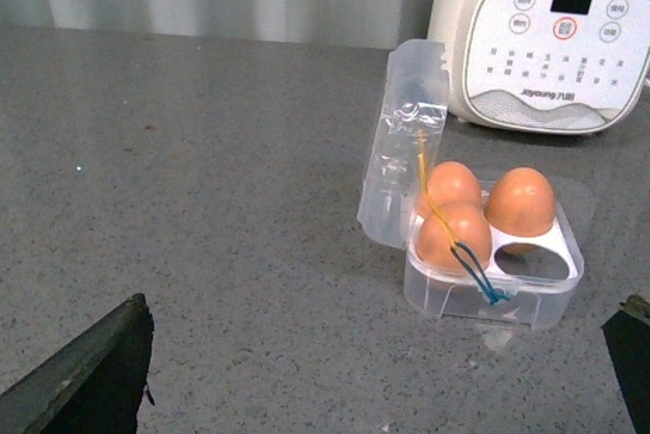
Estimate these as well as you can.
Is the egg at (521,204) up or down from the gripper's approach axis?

down

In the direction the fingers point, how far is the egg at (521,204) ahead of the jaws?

215 millimetres

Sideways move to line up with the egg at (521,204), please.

right: 108 millimetres

